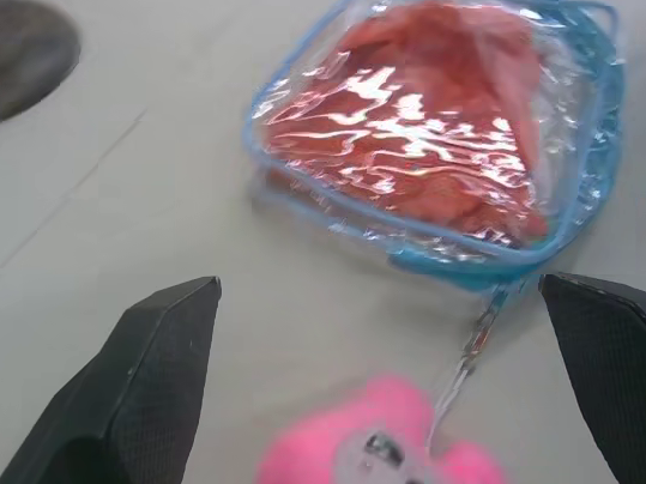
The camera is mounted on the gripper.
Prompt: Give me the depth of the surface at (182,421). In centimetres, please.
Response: 7.6 centimetres from the camera.

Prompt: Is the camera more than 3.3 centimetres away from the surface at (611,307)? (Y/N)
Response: Y.

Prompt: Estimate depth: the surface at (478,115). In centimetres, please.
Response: That's 28.9 centimetres.

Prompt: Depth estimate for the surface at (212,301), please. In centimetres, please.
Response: 9.7 centimetres from the camera.

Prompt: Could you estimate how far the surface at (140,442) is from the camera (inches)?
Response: 2.4 inches, roughly.

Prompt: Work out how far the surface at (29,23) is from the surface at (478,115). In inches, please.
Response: Around 16.0 inches.

